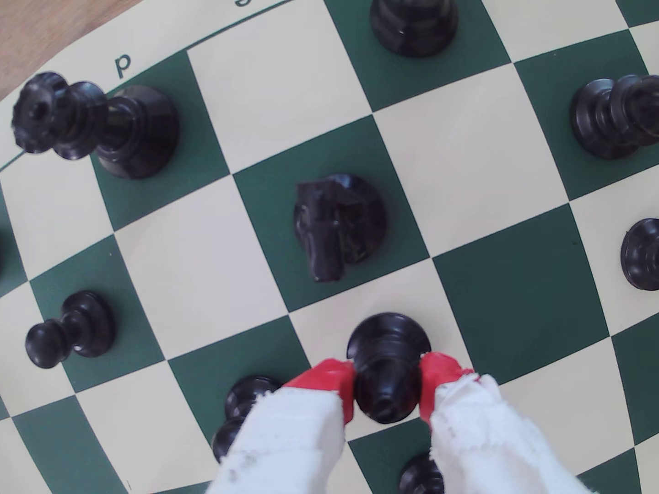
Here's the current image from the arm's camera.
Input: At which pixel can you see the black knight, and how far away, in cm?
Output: column 338, row 226, 10.0 centimetres
